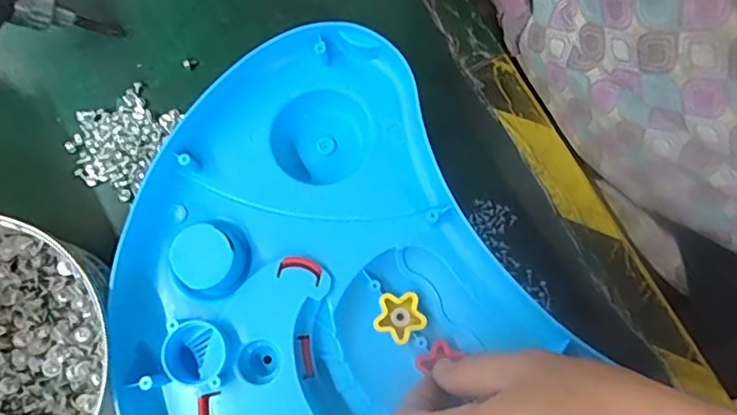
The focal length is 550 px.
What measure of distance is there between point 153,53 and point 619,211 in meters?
0.307

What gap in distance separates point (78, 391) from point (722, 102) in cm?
32.2

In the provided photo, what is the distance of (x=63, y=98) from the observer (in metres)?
0.340

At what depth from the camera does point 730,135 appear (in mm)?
202

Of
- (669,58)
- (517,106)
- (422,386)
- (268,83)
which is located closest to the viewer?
(669,58)

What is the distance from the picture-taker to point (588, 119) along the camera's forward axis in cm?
29.1

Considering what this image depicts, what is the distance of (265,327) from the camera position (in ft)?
0.915

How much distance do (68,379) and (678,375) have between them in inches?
12.85

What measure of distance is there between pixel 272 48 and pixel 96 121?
0.124 metres

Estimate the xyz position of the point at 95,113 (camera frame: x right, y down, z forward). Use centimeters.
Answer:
(-16.6, -5.7, 33.5)

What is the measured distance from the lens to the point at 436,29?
0.351 meters

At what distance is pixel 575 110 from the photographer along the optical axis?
0.296m

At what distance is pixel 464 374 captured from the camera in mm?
241

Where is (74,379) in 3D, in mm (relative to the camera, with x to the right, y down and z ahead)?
(-154, 90, 289)

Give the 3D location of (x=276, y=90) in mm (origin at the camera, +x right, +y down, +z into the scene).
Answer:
(-50, -64, 302)

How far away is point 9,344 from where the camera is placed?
291mm

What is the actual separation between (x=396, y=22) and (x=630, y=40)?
0.172 meters

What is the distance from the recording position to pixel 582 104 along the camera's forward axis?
28.8 centimetres

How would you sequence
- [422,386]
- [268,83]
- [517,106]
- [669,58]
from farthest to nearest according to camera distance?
[517,106] → [268,83] → [422,386] → [669,58]

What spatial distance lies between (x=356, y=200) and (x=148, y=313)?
0.403 feet

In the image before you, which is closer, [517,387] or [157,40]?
[517,387]

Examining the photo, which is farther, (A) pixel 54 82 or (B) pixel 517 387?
(A) pixel 54 82
